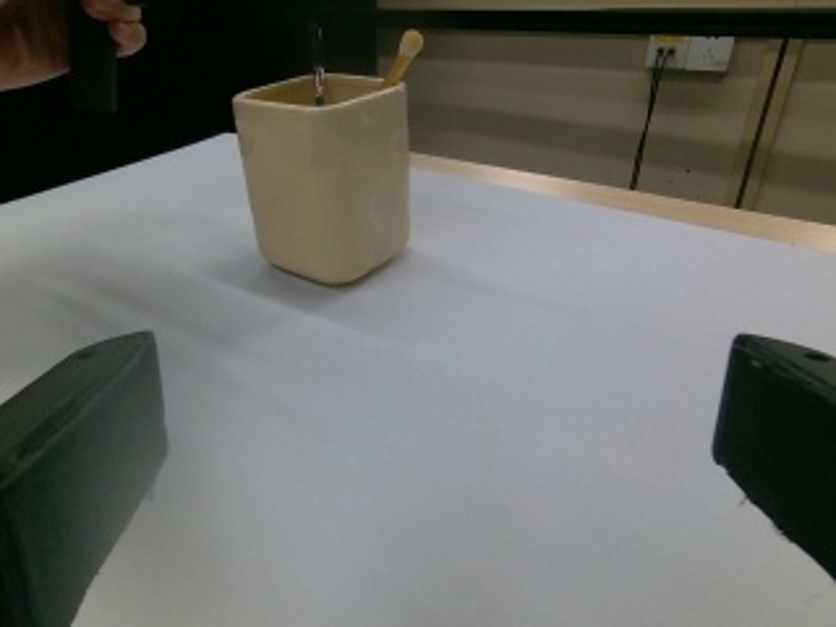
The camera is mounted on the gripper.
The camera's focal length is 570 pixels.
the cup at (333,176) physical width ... 10 centimeters
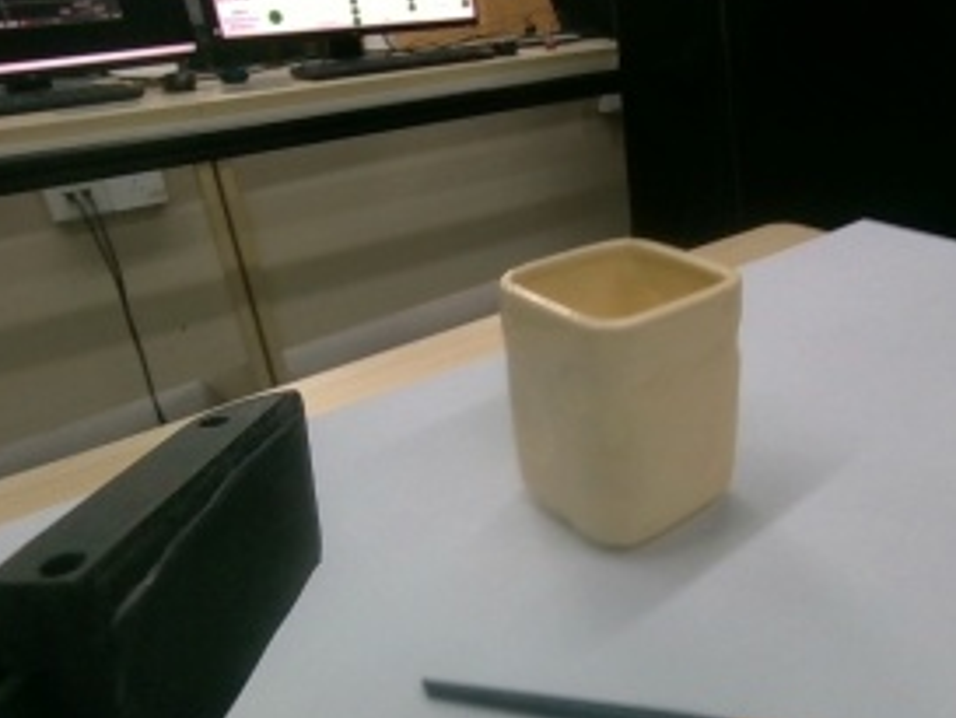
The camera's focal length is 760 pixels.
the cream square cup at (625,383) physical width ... 10 centimeters
